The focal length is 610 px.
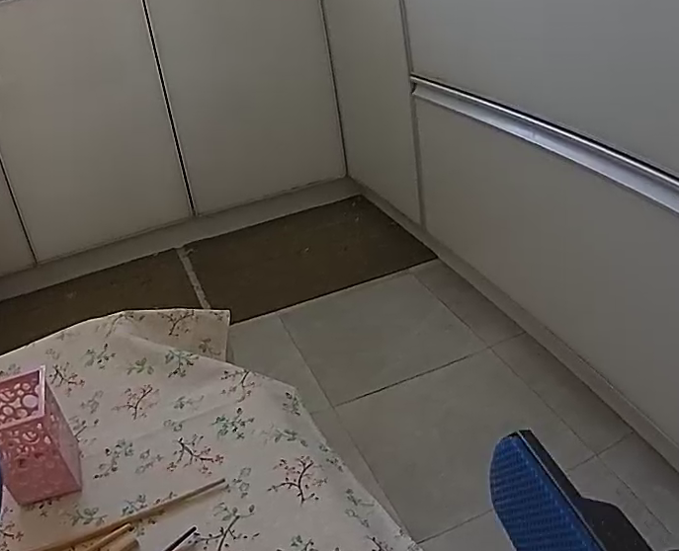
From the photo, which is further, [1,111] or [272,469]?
[1,111]

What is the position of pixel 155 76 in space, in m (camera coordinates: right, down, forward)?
(-0.402, -0.449, 1.268)

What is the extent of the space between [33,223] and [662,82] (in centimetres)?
130.2

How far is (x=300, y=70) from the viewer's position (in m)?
1.40

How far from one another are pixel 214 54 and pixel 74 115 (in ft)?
1.14

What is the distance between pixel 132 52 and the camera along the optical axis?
1223mm

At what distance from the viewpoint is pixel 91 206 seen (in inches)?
52.92

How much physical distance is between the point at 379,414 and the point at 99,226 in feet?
2.75

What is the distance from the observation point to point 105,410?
2.020 feet

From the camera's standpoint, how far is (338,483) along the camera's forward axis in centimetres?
52.2

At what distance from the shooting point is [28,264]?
1.34 m

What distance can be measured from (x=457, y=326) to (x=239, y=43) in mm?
788

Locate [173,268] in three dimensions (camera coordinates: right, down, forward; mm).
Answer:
(-397, -18, 1423)

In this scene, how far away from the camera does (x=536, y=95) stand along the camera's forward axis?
0.78m

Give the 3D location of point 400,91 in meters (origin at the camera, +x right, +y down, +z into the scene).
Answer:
(0.126, -0.357, 1.148)

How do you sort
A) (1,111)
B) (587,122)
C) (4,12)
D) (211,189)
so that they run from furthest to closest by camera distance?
(211,189) → (1,111) → (4,12) → (587,122)

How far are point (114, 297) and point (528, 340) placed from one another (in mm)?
906

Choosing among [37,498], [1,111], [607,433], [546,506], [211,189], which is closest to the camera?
[546,506]

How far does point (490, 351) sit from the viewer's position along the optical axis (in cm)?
104.2

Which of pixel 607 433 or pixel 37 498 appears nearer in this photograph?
pixel 37 498

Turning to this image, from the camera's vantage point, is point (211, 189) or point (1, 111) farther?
point (211, 189)

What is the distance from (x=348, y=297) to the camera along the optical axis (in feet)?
4.08

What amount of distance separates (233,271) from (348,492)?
927mm
